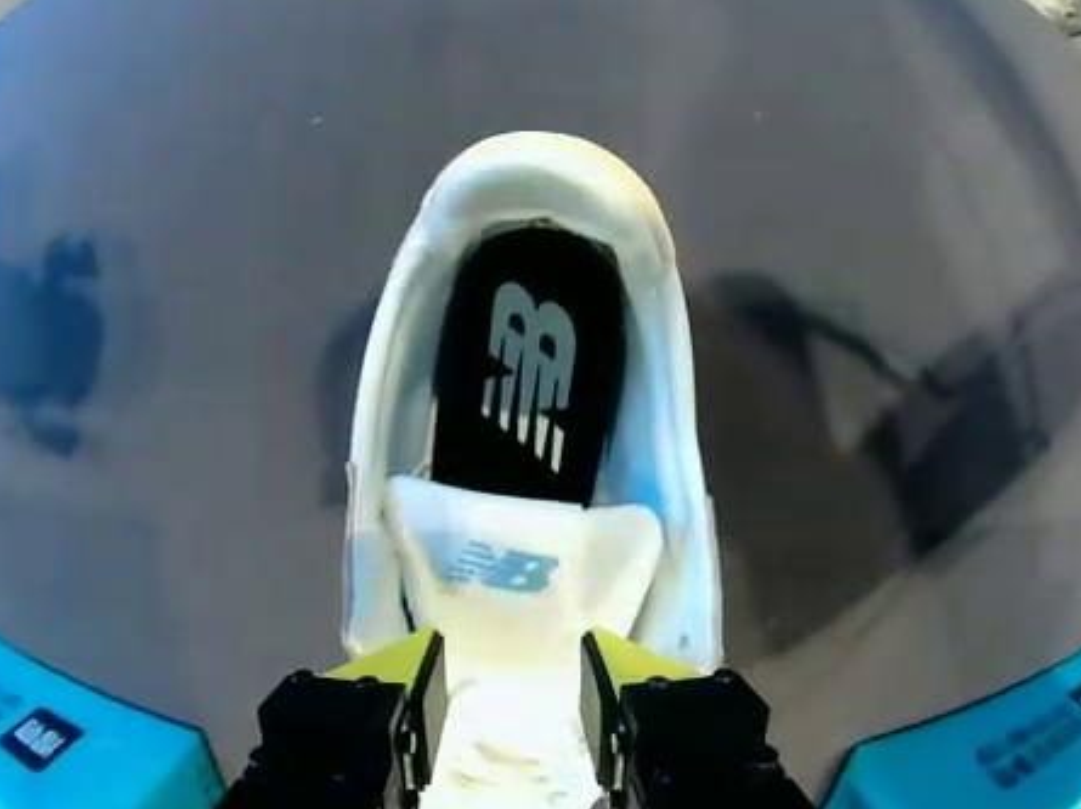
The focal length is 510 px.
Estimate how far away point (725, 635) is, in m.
0.219
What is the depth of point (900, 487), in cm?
20.8
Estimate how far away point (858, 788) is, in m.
0.204
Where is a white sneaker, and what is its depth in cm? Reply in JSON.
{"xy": [576, 368], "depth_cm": 15.8}
